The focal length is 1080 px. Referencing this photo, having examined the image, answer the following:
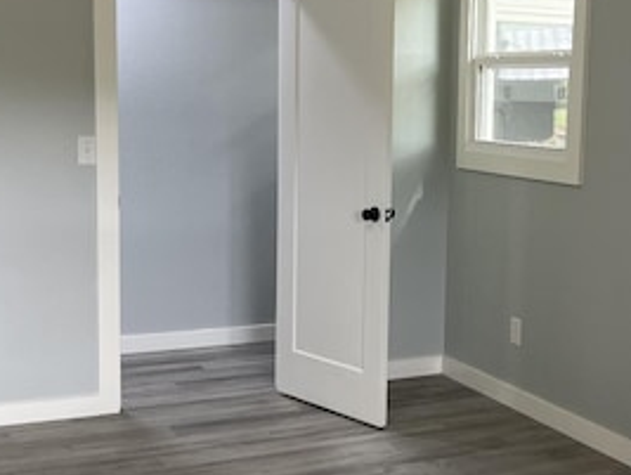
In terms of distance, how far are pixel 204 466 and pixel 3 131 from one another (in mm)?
1587

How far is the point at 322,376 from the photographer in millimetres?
4879

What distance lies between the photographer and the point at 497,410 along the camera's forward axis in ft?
16.0

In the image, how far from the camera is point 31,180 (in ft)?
15.2

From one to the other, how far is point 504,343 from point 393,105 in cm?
122

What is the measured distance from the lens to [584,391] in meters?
4.39

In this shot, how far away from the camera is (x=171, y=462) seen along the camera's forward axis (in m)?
4.26

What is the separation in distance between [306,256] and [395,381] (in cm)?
91

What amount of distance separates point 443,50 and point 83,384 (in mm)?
2284

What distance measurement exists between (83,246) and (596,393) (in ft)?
7.34

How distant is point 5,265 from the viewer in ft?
15.2

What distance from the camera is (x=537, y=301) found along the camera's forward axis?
470cm

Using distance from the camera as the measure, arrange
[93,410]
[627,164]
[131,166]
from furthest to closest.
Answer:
[131,166] > [93,410] > [627,164]

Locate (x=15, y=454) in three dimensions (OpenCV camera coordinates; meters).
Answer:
(-1.14, 0.84, 4.35)

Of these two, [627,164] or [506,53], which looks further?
[506,53]

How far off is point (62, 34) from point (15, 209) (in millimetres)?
743

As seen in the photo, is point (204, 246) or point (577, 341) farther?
point (204, 246)

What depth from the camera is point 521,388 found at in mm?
4853

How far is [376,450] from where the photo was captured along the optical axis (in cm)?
434

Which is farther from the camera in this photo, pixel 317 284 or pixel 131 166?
pixel 131 166

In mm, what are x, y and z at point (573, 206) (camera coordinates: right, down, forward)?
(1074, -128, 4403)

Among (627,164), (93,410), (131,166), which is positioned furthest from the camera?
(131,166)

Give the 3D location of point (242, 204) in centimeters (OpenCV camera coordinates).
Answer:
(-40, -19, 617)
